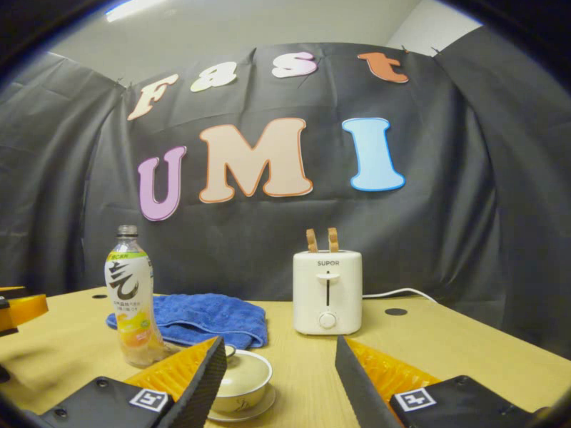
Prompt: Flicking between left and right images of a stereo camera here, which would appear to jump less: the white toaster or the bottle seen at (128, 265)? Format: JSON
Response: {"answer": "the white toaster"}

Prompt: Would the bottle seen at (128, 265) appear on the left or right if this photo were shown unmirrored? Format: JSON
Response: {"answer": "left"}

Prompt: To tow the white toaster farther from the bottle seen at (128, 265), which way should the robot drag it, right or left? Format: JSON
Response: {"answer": "right"}

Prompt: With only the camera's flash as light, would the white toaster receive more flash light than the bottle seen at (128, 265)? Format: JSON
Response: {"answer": "no"}

